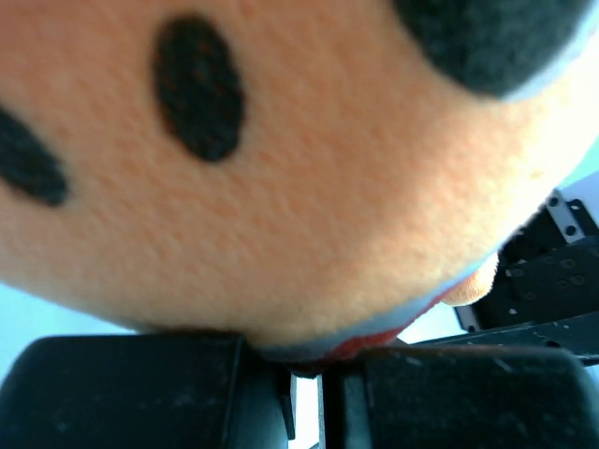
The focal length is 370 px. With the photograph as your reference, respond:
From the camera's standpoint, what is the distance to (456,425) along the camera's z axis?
2.9 centimetres

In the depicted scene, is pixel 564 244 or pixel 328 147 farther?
pixel 564 244

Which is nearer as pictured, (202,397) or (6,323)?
(202,397)

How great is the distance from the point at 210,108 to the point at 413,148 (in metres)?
0.028

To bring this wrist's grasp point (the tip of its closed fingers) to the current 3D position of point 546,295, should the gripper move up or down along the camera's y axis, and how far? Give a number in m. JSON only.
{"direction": "down", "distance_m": 0.022}

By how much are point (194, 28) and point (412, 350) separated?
44 millimetres

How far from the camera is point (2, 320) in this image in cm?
32.1

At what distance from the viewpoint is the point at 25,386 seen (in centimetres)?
3.2

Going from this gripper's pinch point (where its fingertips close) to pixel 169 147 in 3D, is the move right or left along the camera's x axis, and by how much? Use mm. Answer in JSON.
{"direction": "left", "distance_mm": 19}

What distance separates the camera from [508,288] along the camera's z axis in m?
0.230

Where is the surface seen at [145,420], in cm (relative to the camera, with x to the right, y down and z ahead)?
(-1.3, 1.6, 3.0)

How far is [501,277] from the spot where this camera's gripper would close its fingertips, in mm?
154

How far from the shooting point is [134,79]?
0.047m

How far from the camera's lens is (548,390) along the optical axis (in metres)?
0.031

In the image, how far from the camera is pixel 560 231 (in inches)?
8.81

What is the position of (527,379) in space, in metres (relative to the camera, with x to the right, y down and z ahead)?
(0.019, 0.013, 0.032)

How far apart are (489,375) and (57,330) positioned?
40.5 centimetres

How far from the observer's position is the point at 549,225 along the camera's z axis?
0.752 ft

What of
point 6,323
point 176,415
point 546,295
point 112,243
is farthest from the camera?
point 6,323

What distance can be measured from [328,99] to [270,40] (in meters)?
0.010

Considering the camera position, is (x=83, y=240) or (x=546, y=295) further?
(x=546, y=295)

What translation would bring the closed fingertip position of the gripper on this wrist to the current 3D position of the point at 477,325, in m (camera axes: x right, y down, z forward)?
(0.114, 0.048, 0.092)

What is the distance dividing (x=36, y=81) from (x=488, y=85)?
0.058m

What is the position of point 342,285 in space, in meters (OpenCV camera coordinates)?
(0.006, 0.010, 0.058)

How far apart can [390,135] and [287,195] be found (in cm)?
1.6

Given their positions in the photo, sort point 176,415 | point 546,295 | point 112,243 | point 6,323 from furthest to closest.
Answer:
1. point 6,323
2. point 546,295
3. point 112,243
4. point 176,415

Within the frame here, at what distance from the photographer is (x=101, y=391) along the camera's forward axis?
0.032 m
